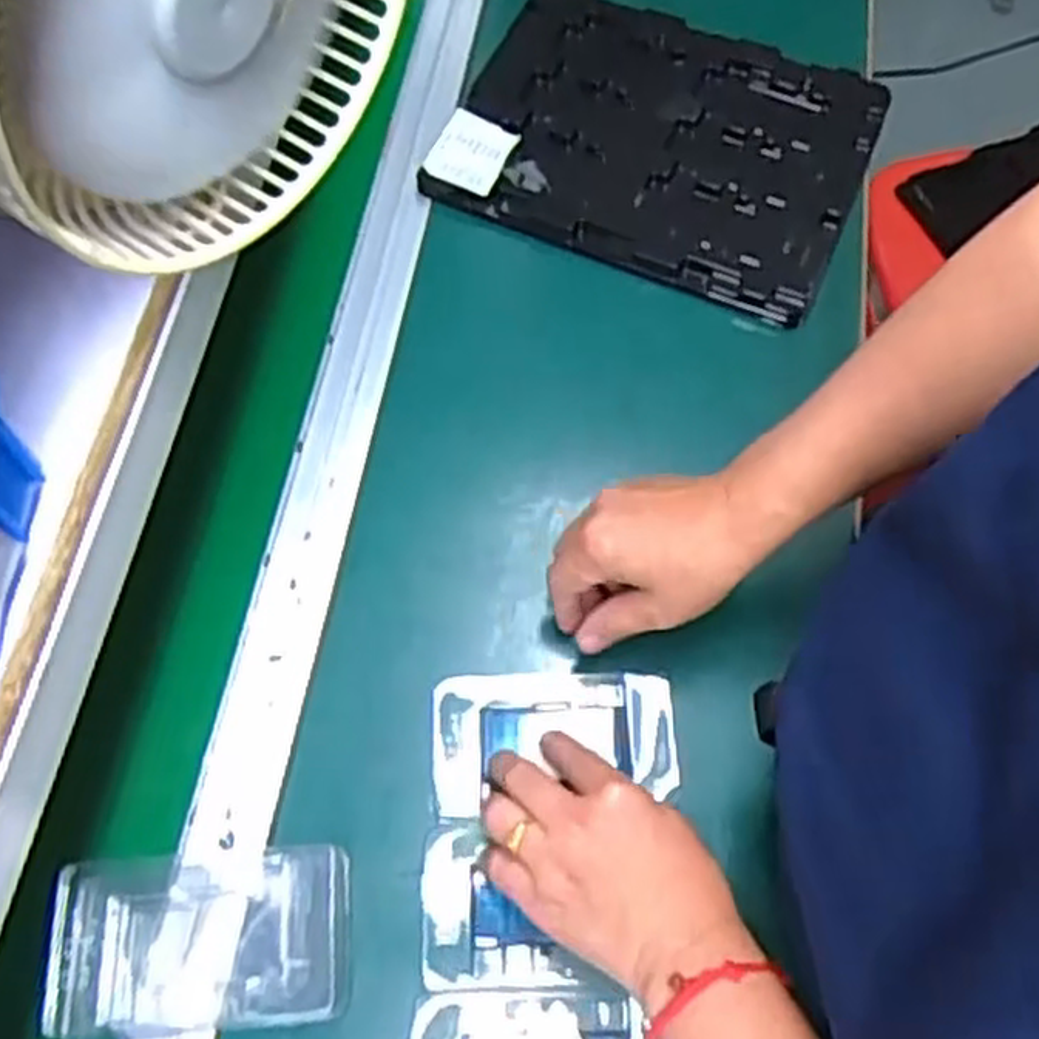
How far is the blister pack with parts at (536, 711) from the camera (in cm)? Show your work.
Opposite edges: (431, 753), (675, 728)
True size ≈ 12.9 cm
Size in the image = sqrt((675 - 431)^2 + (753 - 728)^2) = 245 px
Focal length ≈ 1070 px
Distance = focal length * true size / size in the image = 1070 * 12.9 / 245 = 56.3 cm
